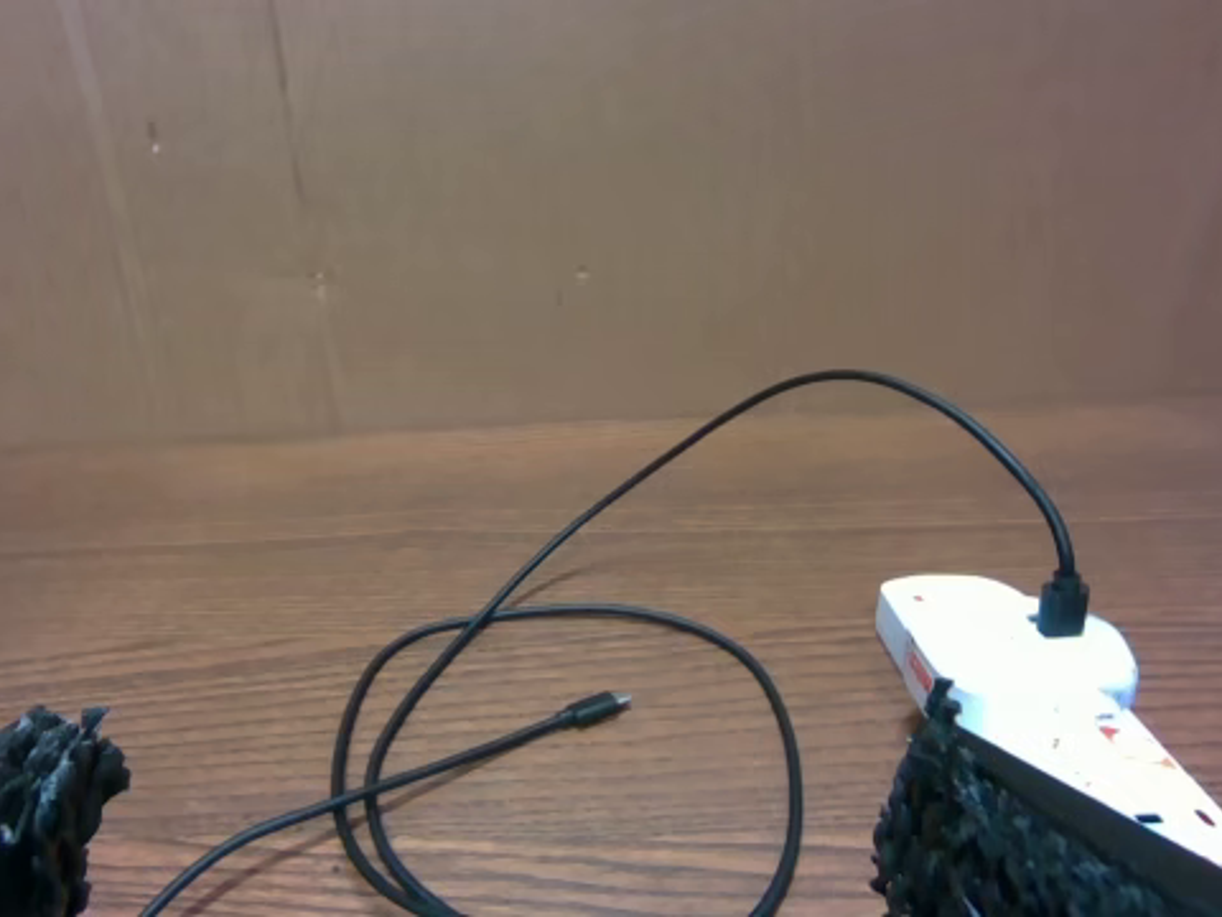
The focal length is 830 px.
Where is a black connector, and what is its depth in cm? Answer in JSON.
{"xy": [1060, 620], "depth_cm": 28.3}
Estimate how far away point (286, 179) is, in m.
0.580
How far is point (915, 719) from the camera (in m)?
0.337
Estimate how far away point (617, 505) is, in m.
0.514
